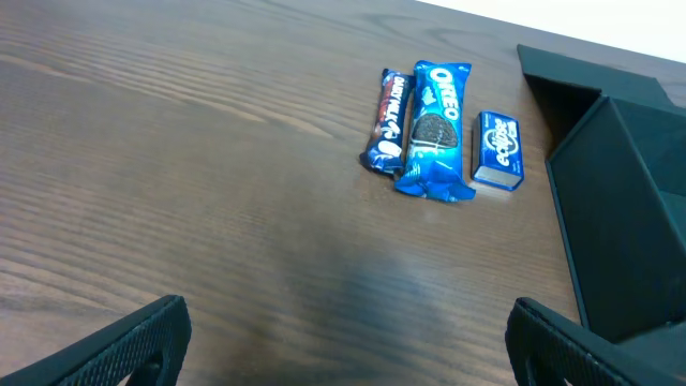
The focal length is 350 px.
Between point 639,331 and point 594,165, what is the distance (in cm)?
12.7

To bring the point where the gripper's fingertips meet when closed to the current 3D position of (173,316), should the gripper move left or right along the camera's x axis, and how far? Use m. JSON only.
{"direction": "left", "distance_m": 0.045}

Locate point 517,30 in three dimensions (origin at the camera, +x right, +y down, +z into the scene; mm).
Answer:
(260, -247, 524)

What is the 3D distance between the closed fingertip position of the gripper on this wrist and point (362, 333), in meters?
0.12

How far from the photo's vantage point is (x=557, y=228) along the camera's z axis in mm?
286

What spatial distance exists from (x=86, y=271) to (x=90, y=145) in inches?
4.33

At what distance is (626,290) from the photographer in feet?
0.69

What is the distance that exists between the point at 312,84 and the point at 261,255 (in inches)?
7.85

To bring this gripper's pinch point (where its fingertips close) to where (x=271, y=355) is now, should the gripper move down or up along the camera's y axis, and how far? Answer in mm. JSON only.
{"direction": "down", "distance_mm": 57}

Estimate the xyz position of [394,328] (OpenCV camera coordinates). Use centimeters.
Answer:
(3.0, 8.3, 21.4)

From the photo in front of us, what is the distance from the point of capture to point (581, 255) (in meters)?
0.26

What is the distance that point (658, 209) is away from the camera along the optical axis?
0.20m

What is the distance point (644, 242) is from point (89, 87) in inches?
17.15

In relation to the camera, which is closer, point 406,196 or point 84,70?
point 406,196

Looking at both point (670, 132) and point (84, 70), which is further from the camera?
point (84, 70)

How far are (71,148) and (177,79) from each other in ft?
0.36

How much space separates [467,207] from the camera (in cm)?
28.5

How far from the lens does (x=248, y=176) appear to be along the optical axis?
27.0cm

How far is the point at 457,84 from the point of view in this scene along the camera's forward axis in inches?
12.88

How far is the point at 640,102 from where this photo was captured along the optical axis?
0.898ft

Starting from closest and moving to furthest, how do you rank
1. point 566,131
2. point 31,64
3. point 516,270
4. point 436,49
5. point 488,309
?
point 488,309, point 516,270, point 31,64, point 566,131, point 436,49

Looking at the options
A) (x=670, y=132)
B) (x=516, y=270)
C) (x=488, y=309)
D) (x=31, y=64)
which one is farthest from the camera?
(x=31, y=64)

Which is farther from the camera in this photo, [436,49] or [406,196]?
[436,49]

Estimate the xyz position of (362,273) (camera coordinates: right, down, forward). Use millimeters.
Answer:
(11, 54, 234)

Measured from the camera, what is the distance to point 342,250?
24.3cm

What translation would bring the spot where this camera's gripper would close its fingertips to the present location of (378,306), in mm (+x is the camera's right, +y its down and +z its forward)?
(22, 38, 126)

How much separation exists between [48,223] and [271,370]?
0.566ft
